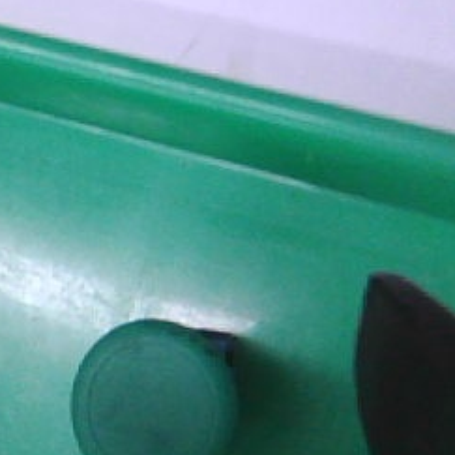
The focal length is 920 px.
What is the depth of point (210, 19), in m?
0.307
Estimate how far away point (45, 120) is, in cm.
30.7
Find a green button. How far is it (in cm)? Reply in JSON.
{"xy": [156, 394], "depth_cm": 20.6}
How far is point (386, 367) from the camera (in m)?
0.104
